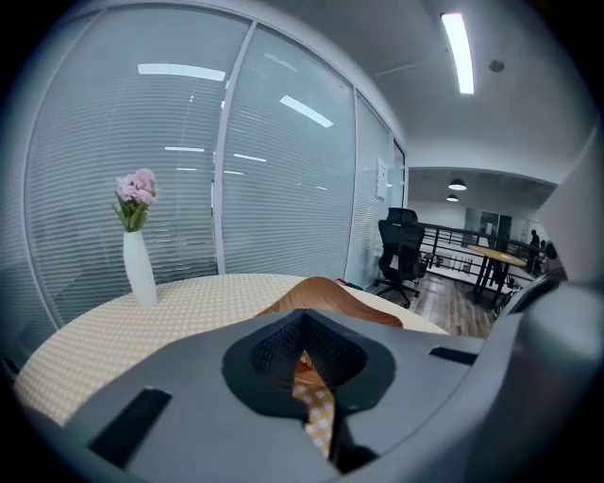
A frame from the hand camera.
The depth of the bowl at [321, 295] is 33.3 centimeters.
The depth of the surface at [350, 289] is 46.1 centimeters.
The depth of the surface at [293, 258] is 90.5 centimeters.
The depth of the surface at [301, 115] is 72.4 centimeters.
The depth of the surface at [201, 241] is 56.7 centimeters.
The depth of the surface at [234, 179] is 59.7 centimeters.
